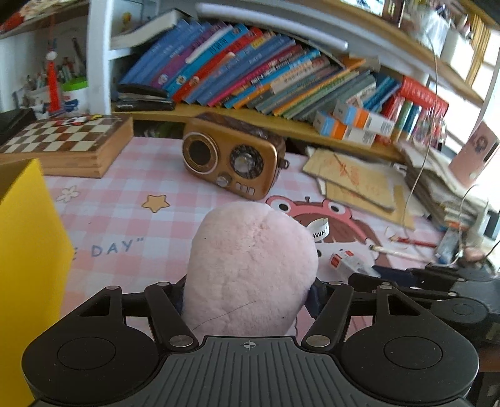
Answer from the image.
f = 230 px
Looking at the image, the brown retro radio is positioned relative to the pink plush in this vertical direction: up.
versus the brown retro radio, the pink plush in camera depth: closer
